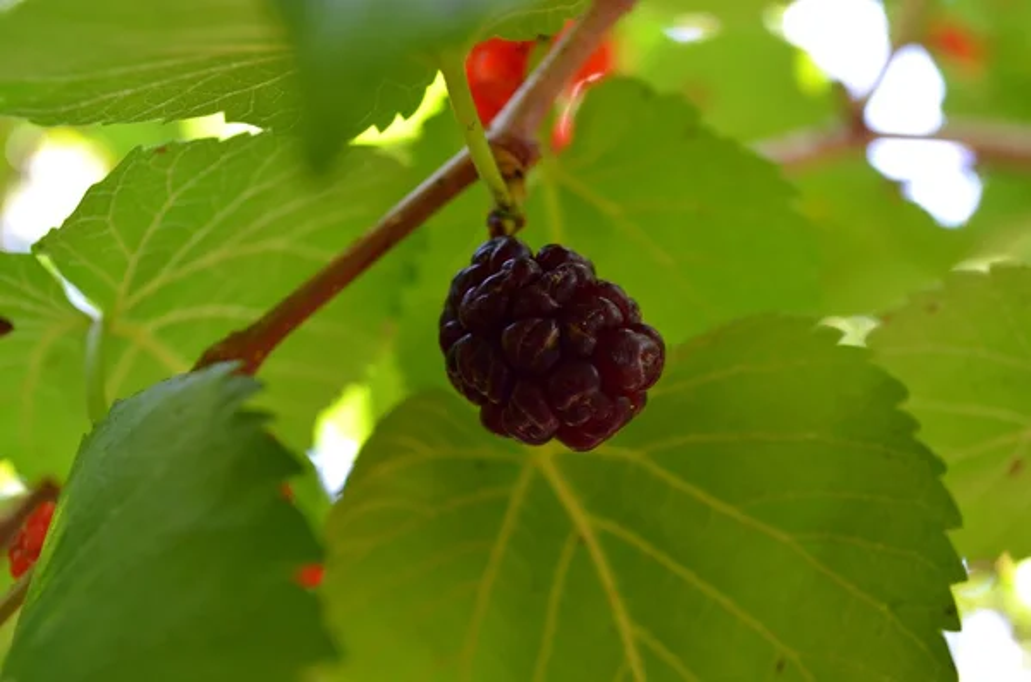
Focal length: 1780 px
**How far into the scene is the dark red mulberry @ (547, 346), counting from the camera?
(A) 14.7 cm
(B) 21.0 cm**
(A) 14.7 cm

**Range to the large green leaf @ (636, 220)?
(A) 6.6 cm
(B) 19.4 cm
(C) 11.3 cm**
(B) 19.4 cm

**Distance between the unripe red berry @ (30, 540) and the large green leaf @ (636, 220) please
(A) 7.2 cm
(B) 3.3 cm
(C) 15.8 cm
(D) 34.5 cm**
(A) 7.2 cm

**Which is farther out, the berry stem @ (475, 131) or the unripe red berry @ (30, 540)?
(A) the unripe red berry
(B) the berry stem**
(A) the unripe red berry

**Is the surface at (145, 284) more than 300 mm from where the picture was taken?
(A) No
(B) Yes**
(A) No

